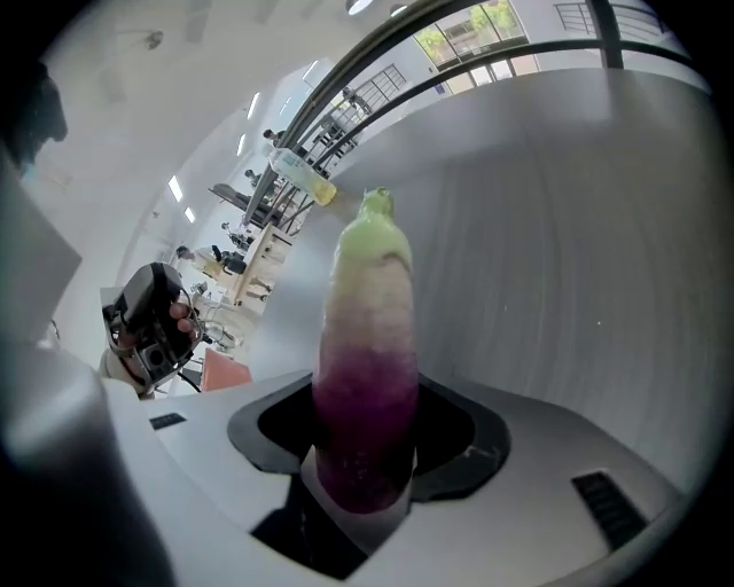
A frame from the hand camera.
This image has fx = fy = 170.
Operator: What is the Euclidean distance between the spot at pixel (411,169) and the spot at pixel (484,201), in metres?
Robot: ~0.161 m
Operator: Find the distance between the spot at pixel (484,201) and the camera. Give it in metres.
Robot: ~0.145 m
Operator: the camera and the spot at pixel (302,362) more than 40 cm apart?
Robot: no
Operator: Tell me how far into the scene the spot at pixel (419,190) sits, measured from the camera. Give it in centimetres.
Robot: ~21.8 cm
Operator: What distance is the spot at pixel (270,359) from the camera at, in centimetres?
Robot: ~32.0 cm
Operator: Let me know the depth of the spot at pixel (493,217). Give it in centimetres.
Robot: ~13.3 cm
